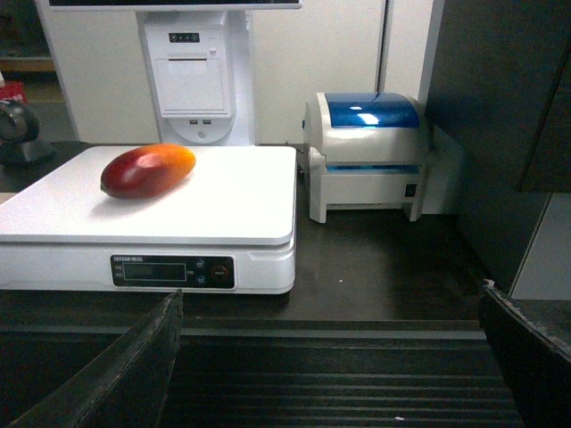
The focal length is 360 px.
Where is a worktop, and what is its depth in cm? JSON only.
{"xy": [374, 267], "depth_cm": 46.4}
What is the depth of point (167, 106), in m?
0.61
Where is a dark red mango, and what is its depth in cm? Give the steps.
Location: (147, 171)
Opposite edges: (101, 179), (194, 164)
Apparent span = sqrt((194 - 101)^2 + (179 - 164)^2) = 94 px
Real span: about 11.2 cm
Depth = focal length * real span / apparent span = 360 * 11.2 / 94 = 42.9 cm
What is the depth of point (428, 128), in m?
0.50
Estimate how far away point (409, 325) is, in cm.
38.8
